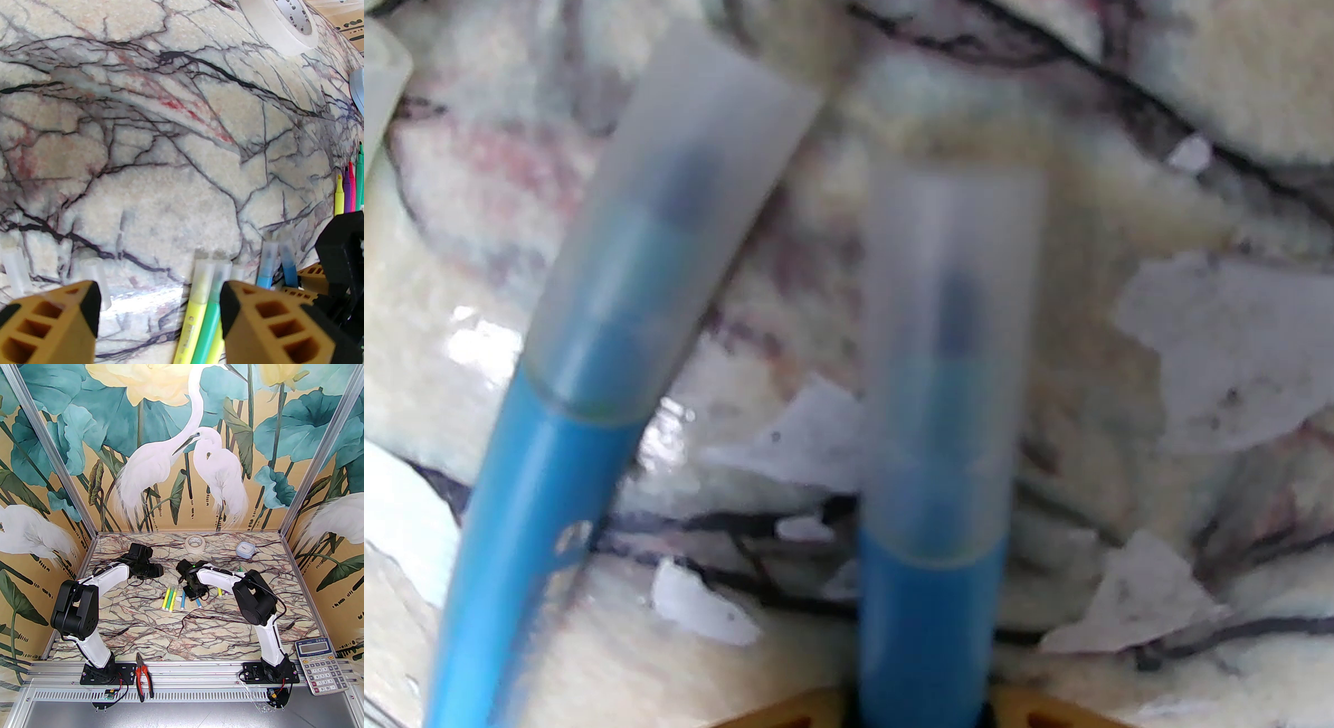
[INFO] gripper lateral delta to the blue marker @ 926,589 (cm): 0.2 left
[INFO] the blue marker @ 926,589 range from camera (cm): 7.2
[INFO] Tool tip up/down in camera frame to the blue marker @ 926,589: up
